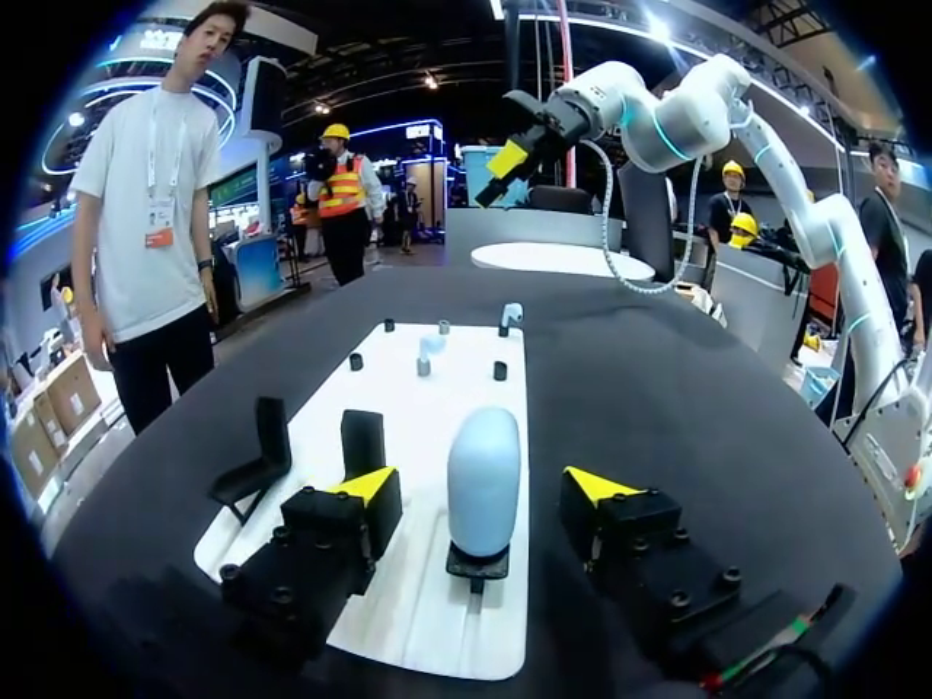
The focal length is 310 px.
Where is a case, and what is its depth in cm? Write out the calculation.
Location: (484, 453)
Opposite edges: (447, 482), (519, 482)
Size in the image = 519 − 447 = 72 px
Actual size ≈ 2.2 cm
Depth = focal length × actual size ÷ size in the image = 310 × 2.2 ÷ 72 = 9.5 cm
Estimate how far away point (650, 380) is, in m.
0.237
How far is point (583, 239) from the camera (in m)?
1.259
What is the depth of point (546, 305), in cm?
42.3
